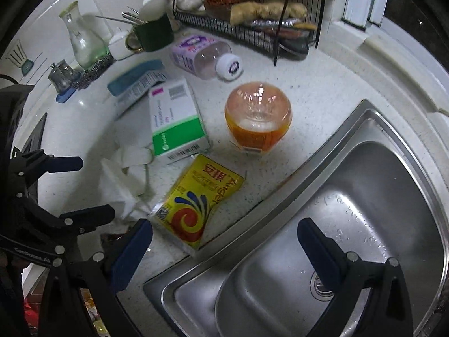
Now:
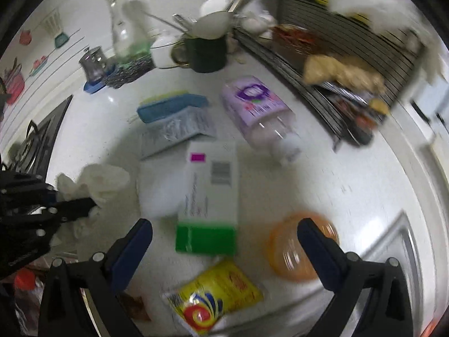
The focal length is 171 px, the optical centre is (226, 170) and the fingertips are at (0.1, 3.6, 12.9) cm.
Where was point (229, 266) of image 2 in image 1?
[203, 160]
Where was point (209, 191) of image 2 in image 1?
[171, 104]
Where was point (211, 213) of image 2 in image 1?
[176, 115]
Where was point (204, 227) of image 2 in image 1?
[174, 126]
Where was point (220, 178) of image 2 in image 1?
[178, 94]
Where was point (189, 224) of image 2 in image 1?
[161, 131]
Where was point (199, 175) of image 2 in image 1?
[161, 99]
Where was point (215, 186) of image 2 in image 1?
[175, 100]
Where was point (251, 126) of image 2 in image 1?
[195, 59]
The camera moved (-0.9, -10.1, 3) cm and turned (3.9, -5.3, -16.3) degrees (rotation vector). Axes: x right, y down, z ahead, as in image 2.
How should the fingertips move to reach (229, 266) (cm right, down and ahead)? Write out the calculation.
Same point in image 1: (203, 160)
Lens distortion: too large to triangulate
Estimated depth ≈ 15.3 cm
Right of the camera ≈ 0.3 cm
Down from the camera ≈ 9.7 cm
Offset = (right, down, depth) − fingertips = (0.3, 9.7, 15.3) − (0.1, 3.6, 12.9) = (0.2, 6.1, 2.4) cm
Would the fingertips close on that exact spot? no
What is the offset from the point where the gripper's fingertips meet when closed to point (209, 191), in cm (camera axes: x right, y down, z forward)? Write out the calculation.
Same point in image 1: (171, 104)
Lens distortion: too large to triangulate
Estimated depth ≈ 17.4 cm
Right of the camera = (x − centre x) × depth / focal length = (209 − 226) × 17.4 / 171 = -1.7 cm
Down from the camera = (y − centre y) × depth / focal length = (191 − 170) × 17.4 / 171 = 2.1 cm
Offset = (right, down, depth) − fingertips = (-1.7, 2.1, 17.4) − (0.1, 3.6, 12.9) = (-1.8, -1.5, 4.5) cm
Would the fingertips close on that exact spot? no
